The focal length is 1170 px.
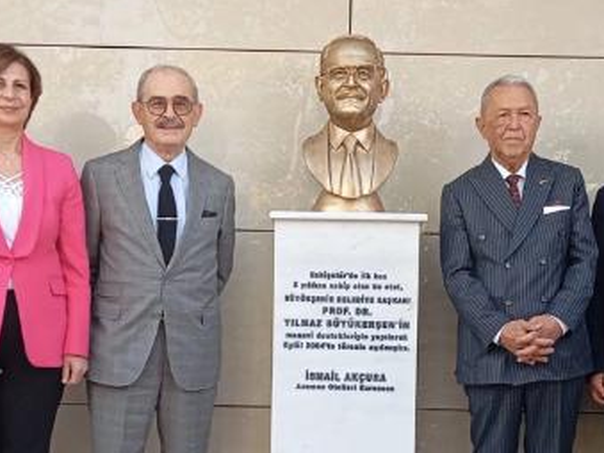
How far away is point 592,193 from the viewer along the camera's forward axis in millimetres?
4571

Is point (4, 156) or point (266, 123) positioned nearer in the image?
point (4, 156)

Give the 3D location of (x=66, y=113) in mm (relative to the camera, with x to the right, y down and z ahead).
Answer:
(-916, -441, 4736)

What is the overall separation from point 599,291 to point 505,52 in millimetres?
1149

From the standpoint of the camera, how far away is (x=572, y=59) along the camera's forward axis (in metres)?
4.63

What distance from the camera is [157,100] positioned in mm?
3935

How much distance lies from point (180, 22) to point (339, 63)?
100 cm

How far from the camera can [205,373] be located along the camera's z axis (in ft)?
13.1

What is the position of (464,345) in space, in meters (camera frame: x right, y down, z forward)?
(0.55, 0.41, 3.97)

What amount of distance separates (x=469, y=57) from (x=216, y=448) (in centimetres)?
184

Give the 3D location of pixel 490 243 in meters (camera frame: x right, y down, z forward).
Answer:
(0.64, 0.06, 3.91)

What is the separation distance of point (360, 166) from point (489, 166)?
1.46 ft

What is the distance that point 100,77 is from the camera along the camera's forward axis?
4.74 m

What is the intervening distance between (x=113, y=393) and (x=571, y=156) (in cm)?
201

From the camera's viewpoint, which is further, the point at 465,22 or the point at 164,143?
the point at 465,22

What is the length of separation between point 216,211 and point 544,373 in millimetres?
1233

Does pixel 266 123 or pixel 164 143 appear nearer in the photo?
pixel 164 143

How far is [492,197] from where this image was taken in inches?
156

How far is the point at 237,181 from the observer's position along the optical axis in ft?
15.4

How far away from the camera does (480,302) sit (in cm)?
384

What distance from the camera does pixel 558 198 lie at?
3.93 meters
